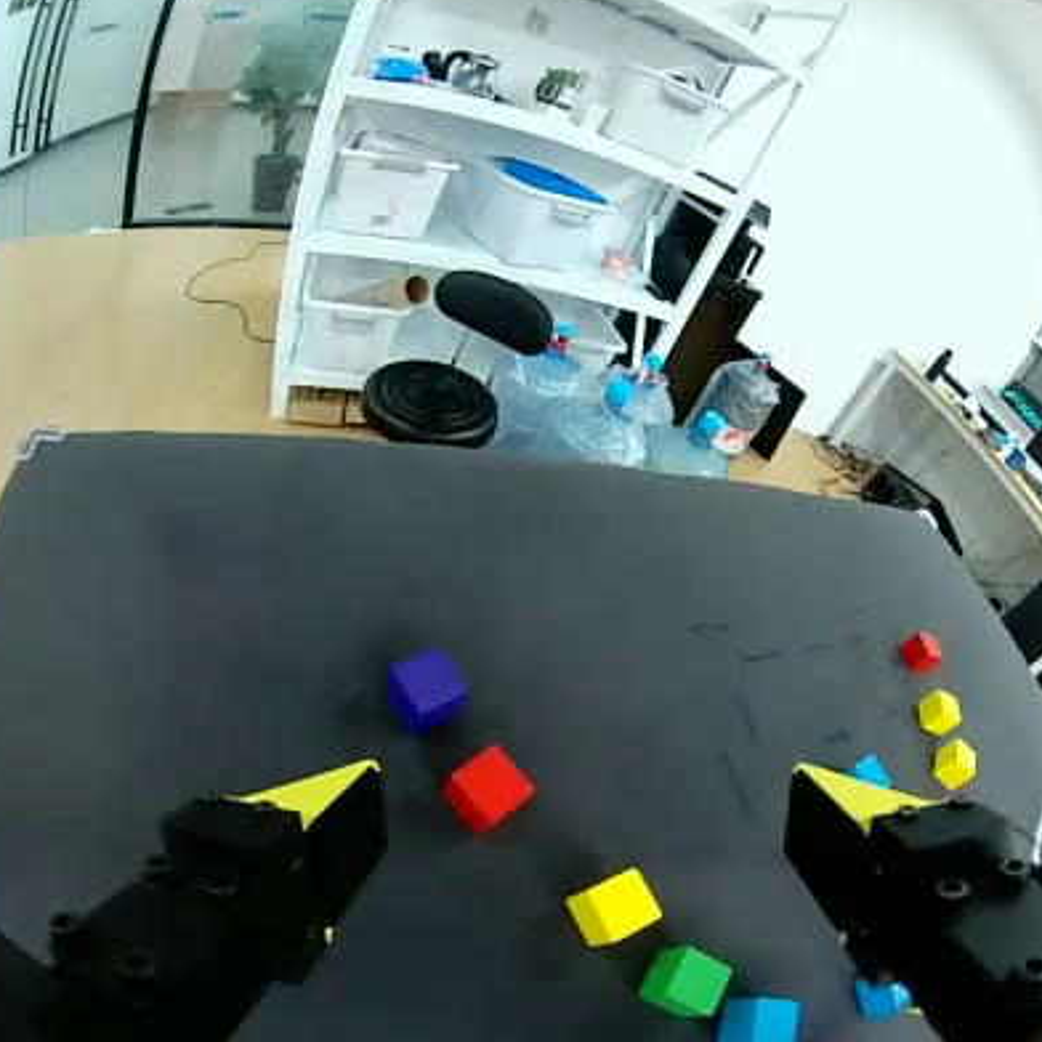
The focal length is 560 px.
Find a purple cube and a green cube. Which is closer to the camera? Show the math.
Purple cube: pixel (426, 687), depth ≈ 27.0 cm
Green cube: pixel (684, 982), depth ≈ 21.1 cm
Comparison: 21.1 < 27.0
Answer: green cube
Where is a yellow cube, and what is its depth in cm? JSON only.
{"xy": [615, 907], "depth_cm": 22.8}
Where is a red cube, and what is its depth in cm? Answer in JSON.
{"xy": [490, 788], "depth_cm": 24.8}
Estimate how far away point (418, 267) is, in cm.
134.0
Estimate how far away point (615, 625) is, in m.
0.39
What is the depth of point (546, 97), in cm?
107.5
